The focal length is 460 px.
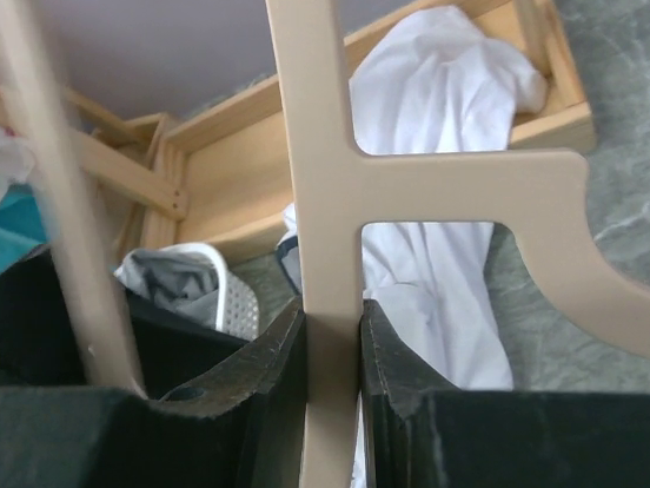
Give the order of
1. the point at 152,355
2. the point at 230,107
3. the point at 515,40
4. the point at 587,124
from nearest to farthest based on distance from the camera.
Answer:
the point at 152,355 < the point at 587,124 < the point at 515,40 < the point at 230,107

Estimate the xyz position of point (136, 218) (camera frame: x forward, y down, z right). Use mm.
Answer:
(717, -38, -286)

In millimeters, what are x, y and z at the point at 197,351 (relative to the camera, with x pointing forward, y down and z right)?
(229, 53, -62)

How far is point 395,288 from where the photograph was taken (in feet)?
1.34

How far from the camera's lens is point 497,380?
35.9 centimetres

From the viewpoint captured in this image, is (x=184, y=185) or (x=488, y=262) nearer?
(x=488, y=262)

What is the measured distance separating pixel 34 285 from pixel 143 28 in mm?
608

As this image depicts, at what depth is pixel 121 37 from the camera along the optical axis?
0.71 meters

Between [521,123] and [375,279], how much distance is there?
212 millimetres

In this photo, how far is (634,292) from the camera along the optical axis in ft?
0.35

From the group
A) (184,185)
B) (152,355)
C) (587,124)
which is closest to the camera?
(152,355)

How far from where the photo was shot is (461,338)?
1.244 ft

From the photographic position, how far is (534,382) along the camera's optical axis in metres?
0.36

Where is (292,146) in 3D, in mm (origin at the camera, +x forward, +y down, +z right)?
(111, -23, -8)

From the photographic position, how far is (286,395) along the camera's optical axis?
0.08 m

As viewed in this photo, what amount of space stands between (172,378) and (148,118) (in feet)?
2.16

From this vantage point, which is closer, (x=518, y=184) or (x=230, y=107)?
(x=518, y=184)

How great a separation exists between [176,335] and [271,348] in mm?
141

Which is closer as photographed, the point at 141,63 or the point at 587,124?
the point at 587,124

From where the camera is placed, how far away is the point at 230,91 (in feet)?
2.58

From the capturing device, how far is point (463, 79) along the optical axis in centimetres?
43.5

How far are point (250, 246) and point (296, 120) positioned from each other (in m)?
0.47

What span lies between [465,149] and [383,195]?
0.33 meters
